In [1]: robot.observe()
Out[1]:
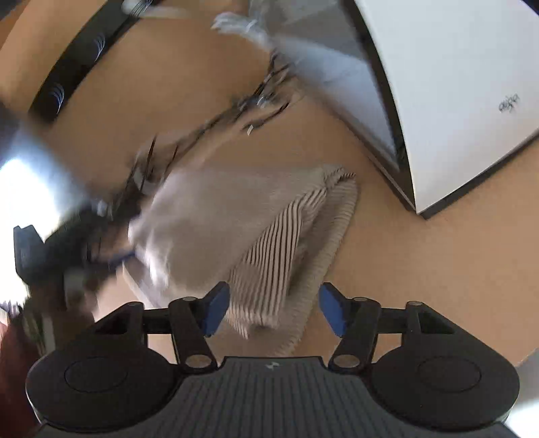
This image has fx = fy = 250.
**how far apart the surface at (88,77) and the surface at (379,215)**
Straight line: 0.555m.

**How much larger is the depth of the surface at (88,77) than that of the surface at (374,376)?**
Depth difference is 0.275m.

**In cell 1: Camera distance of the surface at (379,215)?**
The surface at (379,215) sits about 0.215m away.

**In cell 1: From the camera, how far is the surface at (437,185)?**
I'd say 0.150m.

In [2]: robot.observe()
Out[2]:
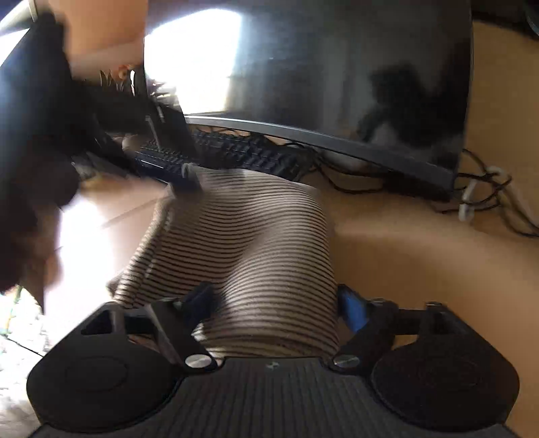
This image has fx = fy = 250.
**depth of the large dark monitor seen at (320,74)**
0.237m or so.

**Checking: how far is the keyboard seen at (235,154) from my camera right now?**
Somewhere near 0.361m.

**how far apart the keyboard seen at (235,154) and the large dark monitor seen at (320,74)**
0.174m or so.

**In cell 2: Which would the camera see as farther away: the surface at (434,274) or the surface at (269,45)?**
Looks like the surface at (269,45).

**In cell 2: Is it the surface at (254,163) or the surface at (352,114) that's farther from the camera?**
The surface at (254,163), I'd say.

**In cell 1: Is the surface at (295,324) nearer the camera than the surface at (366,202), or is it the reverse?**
The surface at (295,324), by the look of it.

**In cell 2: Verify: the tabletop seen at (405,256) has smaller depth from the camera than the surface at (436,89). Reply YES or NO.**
NO

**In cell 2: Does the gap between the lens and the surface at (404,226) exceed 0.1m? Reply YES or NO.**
YES

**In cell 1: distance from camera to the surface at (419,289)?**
0.165m or so.

